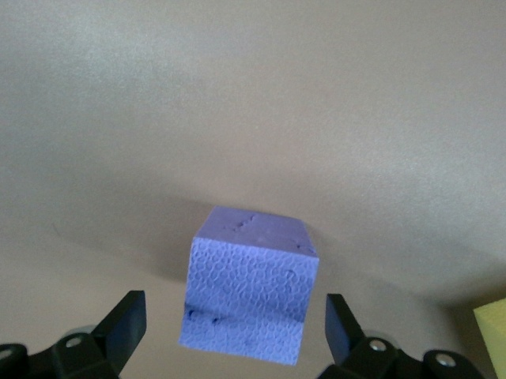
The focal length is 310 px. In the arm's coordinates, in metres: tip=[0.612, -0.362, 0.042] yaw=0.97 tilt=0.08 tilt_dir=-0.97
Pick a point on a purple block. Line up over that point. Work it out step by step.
Purple block: pixel (254, 268)
Going straight down, the gripper lands at: (236, 308)
Gap right in the picture ≈ 0.011 m
Gap up in the picture ≈ 0.030 m
Picture right, in the arm's axes = (cos(yaw), sin(yaw)) = (cos(0.97), sin(0.97)) = (0.565, 0.825)
Picture up, in the arm's axes = (-sin(yaw), cos(yaw)) = (-0.825, 0.565)
Move = gap right × picture right + gap up × picture up = 0.011 × (0.565, 0.825) + 0.030 × (-0.825, 0.565) = (-0.019, 0.026) m
Goal = tip + move = (0.612, -0.362) + (-0.019, 0.026) = (0.593, -0.336) m
Length of the move = √((-0.019)² + 0.026²) = 0.032 m
Lined up before moving (within 0.02 m)? 0.032 ≥ 0.02, so no
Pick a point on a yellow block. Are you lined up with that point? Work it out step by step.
Yellow block: pixel (491, 315)
Going straight down, the gripper lands at: (236, 308)
Gap right in the picture ≈ 0.165 m
Gap up in the picture ≈ -0.026 m
Picture right, in the arm's axes = (cos(yaw), sin(yaw)) = (cos(0.97), sin(0.97)) = (0.565, 0.825)
Picture up, in the arm's axes = (-sin(yaw), cos(yaw)) = (-0.825, 0.565)
Move = gap right × picture right + gap up × picture up = 0.165 × (0.565, 0.825) + (-0.026) × (-0.825, 0.565) = (0.115, 0.121) m
Goal = tip + move = (0.612, -0.362) + (0.115, 0.121) = (0.727, -0.241) m
Length of the move = √(0.115² + 0.121²) = 0.167 m
Lined up (within 0.02 m)? 0.167 ≥ 0.02, so no
